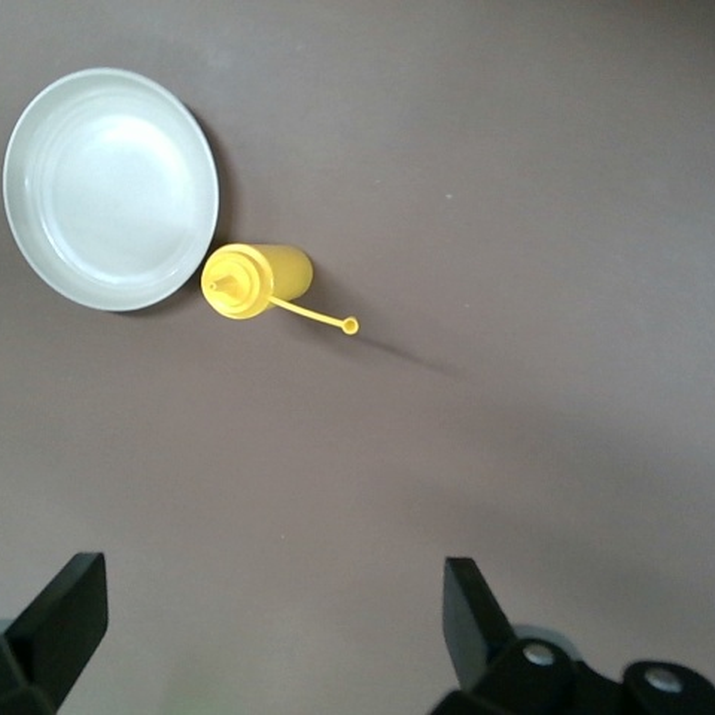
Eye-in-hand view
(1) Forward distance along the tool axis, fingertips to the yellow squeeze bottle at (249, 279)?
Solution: 20.0 cm.
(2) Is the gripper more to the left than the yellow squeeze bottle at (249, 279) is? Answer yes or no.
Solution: No.
